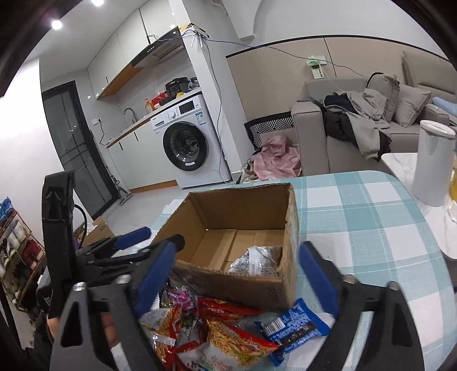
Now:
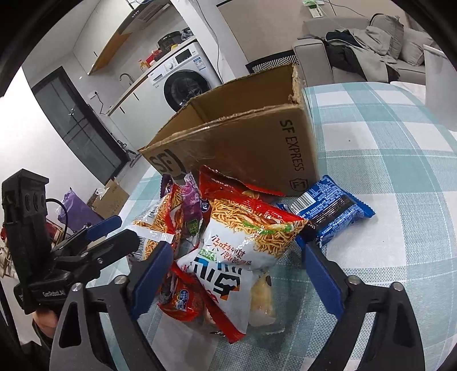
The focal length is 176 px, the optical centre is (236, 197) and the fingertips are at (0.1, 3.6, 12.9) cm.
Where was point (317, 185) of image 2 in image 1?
[288, 312]
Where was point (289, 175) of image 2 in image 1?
[268, 303]
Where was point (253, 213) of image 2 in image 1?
[239, 340]
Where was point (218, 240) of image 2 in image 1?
[216, 359]
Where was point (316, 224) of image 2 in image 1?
[283, 343]
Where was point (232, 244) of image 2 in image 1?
[225, 363]
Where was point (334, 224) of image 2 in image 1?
[295, 344]
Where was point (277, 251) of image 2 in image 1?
[252, 365]
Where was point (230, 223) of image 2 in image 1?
[224, 350]
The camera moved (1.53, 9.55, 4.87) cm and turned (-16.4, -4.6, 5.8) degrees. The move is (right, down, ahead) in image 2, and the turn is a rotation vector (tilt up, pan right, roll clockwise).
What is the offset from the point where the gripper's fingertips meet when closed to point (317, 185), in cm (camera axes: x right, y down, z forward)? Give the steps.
Match in image 1: (288, 312)
Lens distortion: too large to triangulate
Depth ≈ 16.2 cm
Right of the camera ≈ 8.0 cm
Down from the camera ≈ -1.2 cm
Offset = (right, down, depth) - fingertips = (8.0, -1.2, 16.2) - (0.1, 3.6, 12.9) = (7.9, -4.8, 3.3) cm
Between the fingers? no
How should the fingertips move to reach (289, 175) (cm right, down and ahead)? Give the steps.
Match in image 1: (268, 303)
Lens distortion: too large to triangulate
Depth ≈ 17.0 cm
Right of the camera ≈ 5.3 cm
Down from the camera ≈ -2.2 cm
Offset = (right, down, depth) - fingertips = (5.3, -2.2, 17.0) - (0.1, 3.6, 12.9) = (5.2, -5.8, 4.1) cm
Between the fingers? no
